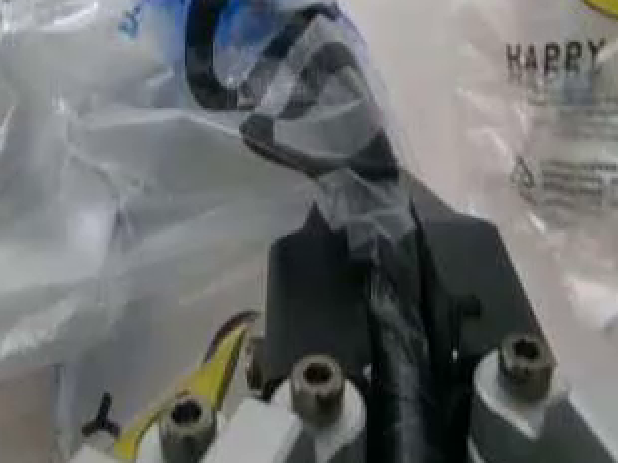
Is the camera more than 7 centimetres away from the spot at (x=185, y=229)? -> Yes
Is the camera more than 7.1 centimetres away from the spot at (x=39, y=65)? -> Yes
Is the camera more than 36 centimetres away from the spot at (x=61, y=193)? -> No
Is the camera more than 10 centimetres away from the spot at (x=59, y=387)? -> Yes
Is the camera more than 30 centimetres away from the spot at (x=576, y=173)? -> Yes
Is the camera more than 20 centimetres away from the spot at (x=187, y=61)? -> No
